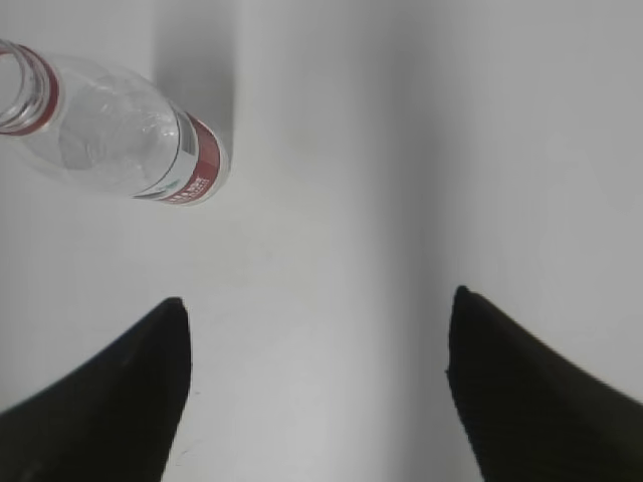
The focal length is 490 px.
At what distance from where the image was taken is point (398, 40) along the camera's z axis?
381 mm

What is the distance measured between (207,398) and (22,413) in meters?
0.33

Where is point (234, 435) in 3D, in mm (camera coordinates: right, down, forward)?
(-69, 164, 382)

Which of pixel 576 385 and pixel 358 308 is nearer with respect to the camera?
pixel 576 385

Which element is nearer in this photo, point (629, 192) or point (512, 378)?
point (512, 378)

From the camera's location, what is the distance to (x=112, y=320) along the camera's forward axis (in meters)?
0.39

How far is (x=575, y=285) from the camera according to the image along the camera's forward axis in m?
0.37

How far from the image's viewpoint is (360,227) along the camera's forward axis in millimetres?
380

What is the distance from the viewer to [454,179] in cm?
37.8

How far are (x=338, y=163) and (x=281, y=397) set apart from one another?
7.31 inches

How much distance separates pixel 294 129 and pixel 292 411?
21.8cm

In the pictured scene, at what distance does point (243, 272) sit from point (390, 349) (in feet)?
0.42

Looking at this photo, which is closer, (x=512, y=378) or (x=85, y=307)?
(x=512, y=378)

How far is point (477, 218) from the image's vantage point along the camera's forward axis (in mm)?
377

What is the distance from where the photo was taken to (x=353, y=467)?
14.89 inches

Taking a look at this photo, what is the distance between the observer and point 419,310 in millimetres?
378

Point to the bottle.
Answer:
[120, 135]

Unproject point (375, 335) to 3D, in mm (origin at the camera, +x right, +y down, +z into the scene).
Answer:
(39, 87, 379)
